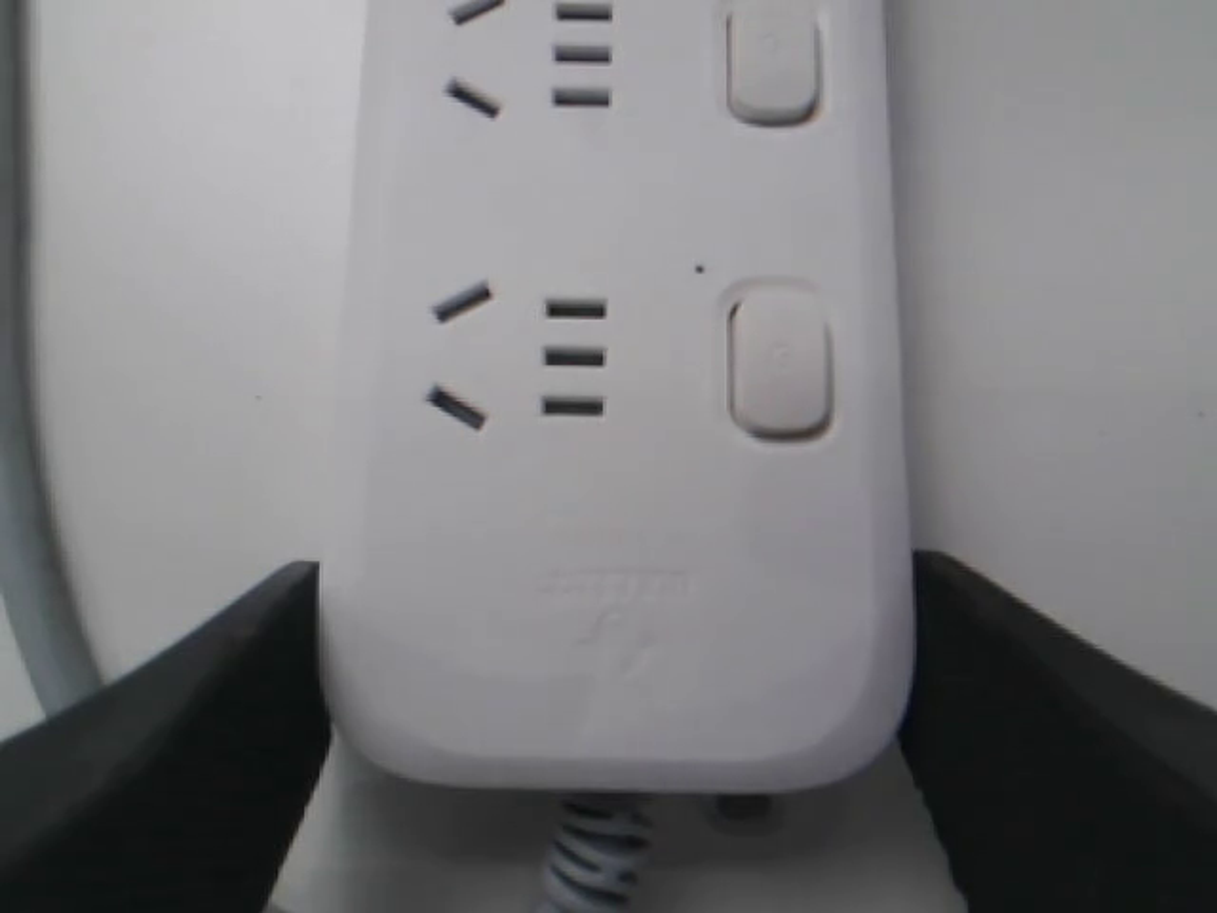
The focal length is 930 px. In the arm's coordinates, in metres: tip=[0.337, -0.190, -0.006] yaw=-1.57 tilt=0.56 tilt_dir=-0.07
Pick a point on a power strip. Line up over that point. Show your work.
Power strip: pixel (618, 550)
Going straight down, the gripper lands at: (617, 663)
Offset right in the image ≈ -0.001 m
Offset up in the image ≈ 0.013 m
Image right, in the arm's axes = (cos(yaw), sin(yaw)) = (cos(-1.57), sin(-1.57)) = (0.001, -1.000)
Image up, in the arm's axes = (-sin(yaw), cos(yaw)) = (1.000, 0.001)
Move = offset right × image right + offset up × image up = -0.001 × (0.001, -1.000) + 0.013 × (1.000, 0.001) = (0.013, 0.001) m
New position = tip + move = (0.337, -0.190) + (0.013, 0.001) = (0.350, -0.189) m
Distance to move = √(0.013² + 0.001²) = 0.013 m
Lined up before the move (within 0.02 m)? 0.013 < 0.02, so yes
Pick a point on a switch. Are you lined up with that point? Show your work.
Switch: pixel (780, 331)
Going straight down, the gripper lands at: (617, 663)
Offset right in the image ≈ 0.019 m
Offset up in the image ≈ 0.040 m
Image right, in the arm's axes = (cos(yaw), sin(yaw)) = (cos(-1.57), sin(-1.57)) = (0.001, -1.000)
Image up, in the arm's axes = (-sin(yaw), cos(yaw)) = (1.000, 0.001)
Move = offset right × image right + offset up × image up = 0.019 × (0.001, -1.000) + 0.040 × (1.000, 0.001) = (0.040, -0.019) m
New position = tip + move = (0.337, -0.190) + (0.040, -0.019) = (0.377, -0.209) m
Distance to move = √(0.040² + (-0.019)²) = 0.044 m
Lined up (within 0.02 m)? 0.044 ≥ 0.02, so no
